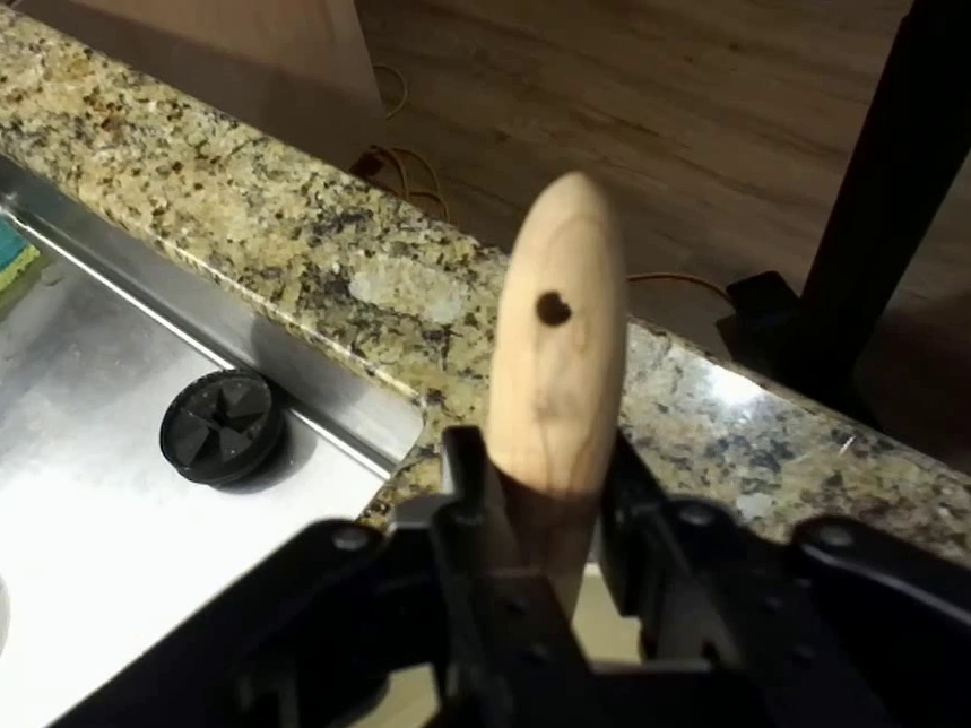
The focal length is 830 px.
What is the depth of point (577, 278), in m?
0.133
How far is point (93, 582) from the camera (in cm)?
55.6
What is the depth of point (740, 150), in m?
1.393
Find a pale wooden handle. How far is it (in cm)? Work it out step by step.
Position in the image: (558, 363)
Edge pixels: (491, 383), (621, 398)
Size in pixels = sqrt((621 - 491)^2 + (398 - 383)^2) = 131 px
Real size: about 2.2 cm
Distance = focal length * real size / size in pixels = 830 * 2.2 / 131 = 13.9 cm
